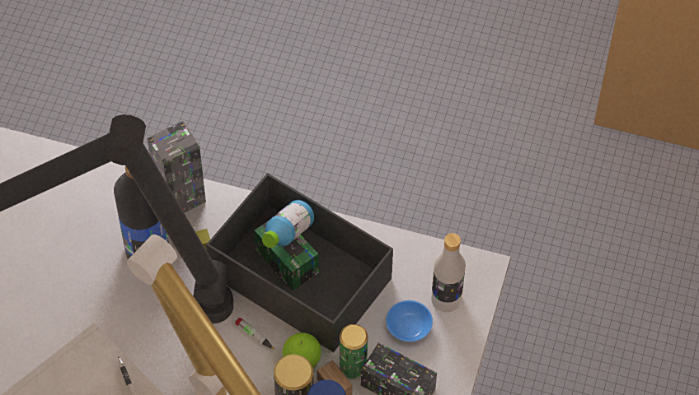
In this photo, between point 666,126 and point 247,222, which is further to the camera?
point 666,126

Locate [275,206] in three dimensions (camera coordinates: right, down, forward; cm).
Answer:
(-14.9, 1.9, 378.4)

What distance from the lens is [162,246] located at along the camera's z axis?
3.215 meters

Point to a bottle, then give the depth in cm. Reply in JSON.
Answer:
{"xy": [288, 224], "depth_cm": 359.2}

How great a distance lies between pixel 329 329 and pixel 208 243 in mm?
288

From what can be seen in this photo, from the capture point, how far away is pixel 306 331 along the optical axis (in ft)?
11.920

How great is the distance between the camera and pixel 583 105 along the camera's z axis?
4825 millimetres

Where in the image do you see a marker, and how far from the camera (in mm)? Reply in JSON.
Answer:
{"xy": [253, 332], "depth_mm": 3633}

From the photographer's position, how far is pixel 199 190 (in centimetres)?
375.6

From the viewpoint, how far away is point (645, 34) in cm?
442.6

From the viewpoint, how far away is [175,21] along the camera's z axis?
4.957 metres

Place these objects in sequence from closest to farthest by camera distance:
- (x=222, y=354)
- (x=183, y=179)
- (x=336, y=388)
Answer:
(x=222, y=354) < (x=336, y=388) < (x=183, y=179)

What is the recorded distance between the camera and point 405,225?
4.637 m

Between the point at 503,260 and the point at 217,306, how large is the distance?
578 mm

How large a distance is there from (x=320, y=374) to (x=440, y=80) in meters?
1.482

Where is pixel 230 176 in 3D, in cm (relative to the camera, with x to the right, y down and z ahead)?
(-29.8, -5.3, 470.8)

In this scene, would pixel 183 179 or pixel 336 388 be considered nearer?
pixel 336 388

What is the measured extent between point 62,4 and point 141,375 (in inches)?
74.57

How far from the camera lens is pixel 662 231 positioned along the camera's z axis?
463.1 cm
